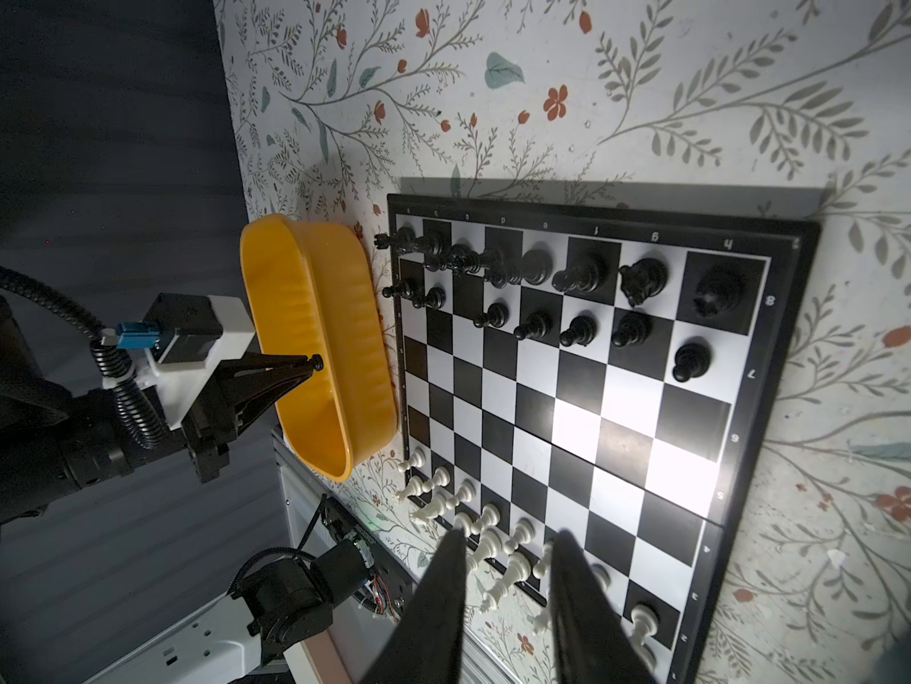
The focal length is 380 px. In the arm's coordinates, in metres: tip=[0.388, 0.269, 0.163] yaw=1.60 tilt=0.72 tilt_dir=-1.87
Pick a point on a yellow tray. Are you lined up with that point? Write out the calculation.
Yellow tray: at (303, 262)
Where the gripper would land if lowered vertically: (674, 383)
Gap right in the picture ≈ -0.285 m
Gap up in the picture ≈ 0.046 m
Picture right, in the arm's axes = (cos(yaw), sin(yaw)) = (cos(1.60), sin(1.60)) = (-0.029, 1.000)
Picture up, in the arm's axes = (-sin(yaw), cos(yaw)) = (-1.000, -0.029)
Move = gap right · picture right + gap up · picture up = -0.285 · (-0.029, 1.000) + 0.046 · (-1.000, -0.029) = (-0.038, -0.286) m
Target = tip + move = (0.388, 0.269) + (-0.038, -0.286) = (0.350, -0.017) m
Distance to move = √((-0.038)² + (-0.286)²) = 0.289 m
Lined up (within 0.02 m)? 0.289 ≥ 0.02, so no
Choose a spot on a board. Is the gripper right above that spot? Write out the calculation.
Board: at (610, 452)
Where the gripper would land if lowered vertically: (674, 383)
Gap right in the picture ≈ -0.032 m
Gap up in the picture ≈ -0.049 m
Picture right, in the arm's axes = (cos(yaw), sin(yaw)) = (cos(1.60), sin(1.60)) = (-0.029, 1.000)
Picture up, in the arm's axes = (-sin(yaw), cos(yaw)) = (-1.000, -0.029)
Move = gap right · picture right + gap up · picture up = -0.032 · (-0.029, 1.000) + (-0.049) · (-1.000, -0.029) = (0.050, -0.031) m
Target = tip + move = (0.388, 0.269) + (0.050, -0.031) = (0.438, 0.238) m
Distance to move = √(0.050² + (-0.031)²) = 0.059 m
Lined up (within 0.02 m)? 0.059 ≥ 0.02, so no
